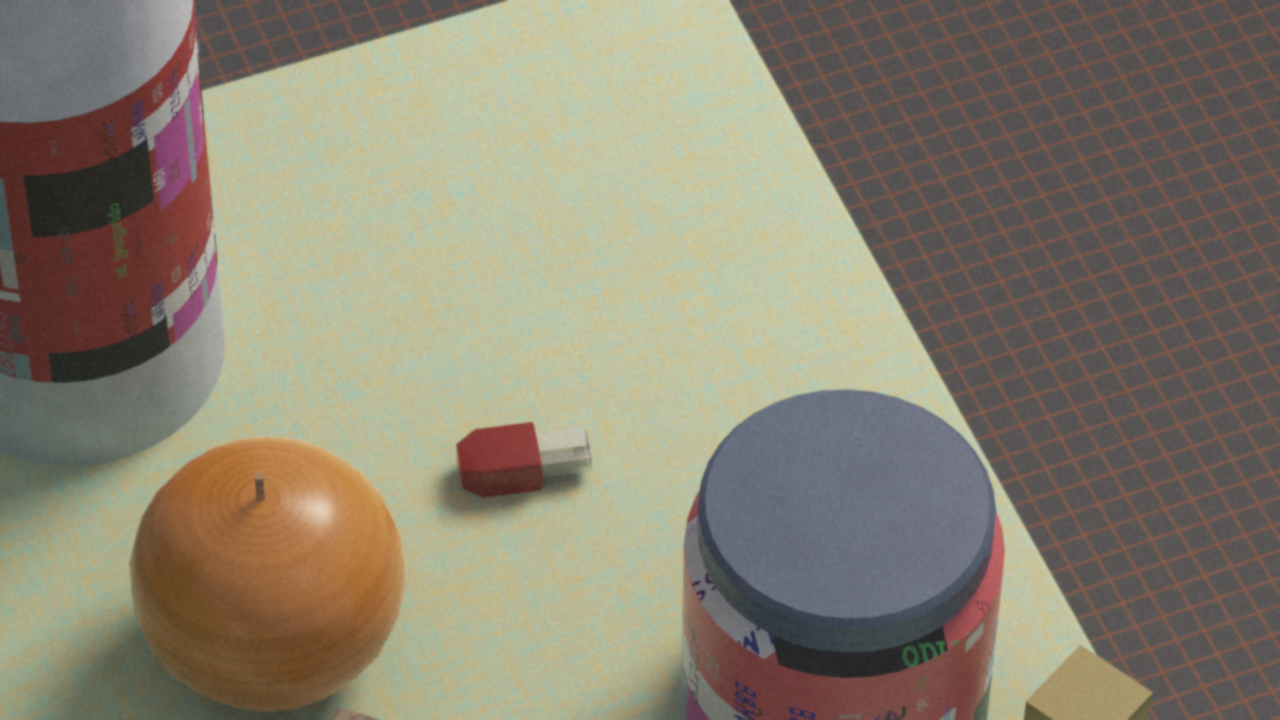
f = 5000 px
sensor-to-surface at (x=737, y=643) distance	1.35 meters
real distance the plug located at (x=519, y=458) to the jar located at (x=841, y=567)	0.16 meters
nearer item, the surface at (x=1087, y=264) vs the jar located at (x=841, y=567)	the jar located at (x=841, y=567)
the plug located at (x=519, y=458) camera depth	1.47 meters
viewer distance to the surface at (x=273, y=508)	1.38 meters
estimated depth of the surface at (x=235, y=442)	1.41 meters
the surface at (x=153, y=221) range from camera	1.41 meters
